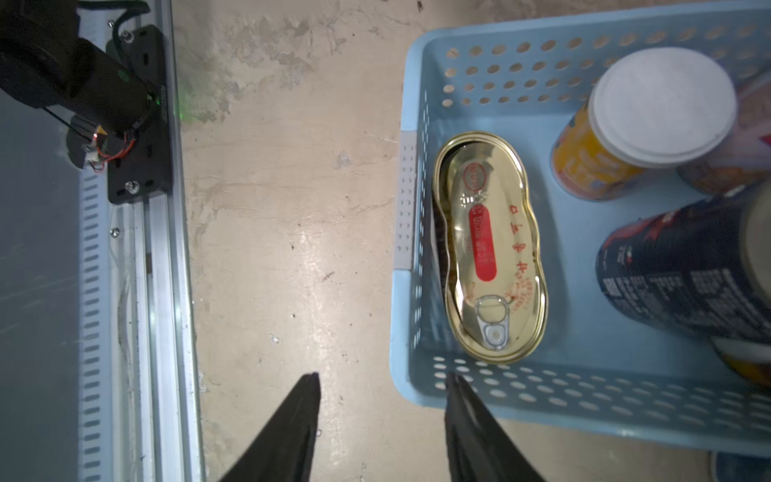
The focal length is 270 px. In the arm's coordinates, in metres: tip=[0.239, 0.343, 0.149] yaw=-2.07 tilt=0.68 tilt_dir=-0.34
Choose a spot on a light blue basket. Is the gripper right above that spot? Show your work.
Light blue basket: at (611, 375)
Spot straight below the gripper: (395, 359)
Error right in the image ~ 0.154 m
Error up in the image ~ -0.019 m
Image right, in the arm's axes = (cos(yaw), sin(yaw)) = (cos(-2.07), sin(-2.07)) = (-0.479, -0.878)
Image up, in the arm's axes = (-sin(yaw), cos(yaw)) = (0.878, -0.479)
Move = error right * image right + error up * image up = 0.154 * (-0.479, -0.878) + (-0.019) * (0.878, -0.479) = (-0.090, -0.126) m
Goal = tip + move = (0.239, 0.343) + (-0.090, -0.126) = (0.149, 0.217) m
Distance to move = sqrt((-0.090)**2 + (-0.126)**2) = 0.155 m
Lined up (within 0.02 m)? 0.155 >= 0.02, so no
